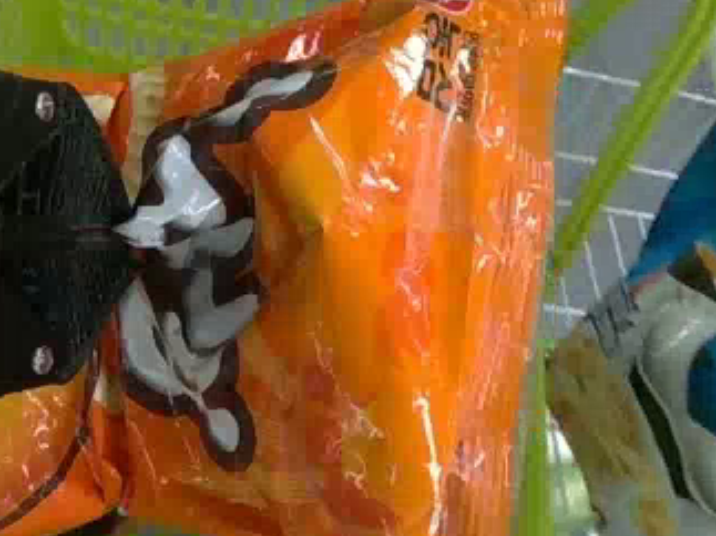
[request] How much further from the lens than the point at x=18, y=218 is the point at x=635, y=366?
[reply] Estimated 0.287 m.
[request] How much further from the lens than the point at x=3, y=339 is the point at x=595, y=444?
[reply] Estimated 0.319 m.
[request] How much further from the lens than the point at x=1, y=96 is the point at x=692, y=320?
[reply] Estimated 0.272 m.
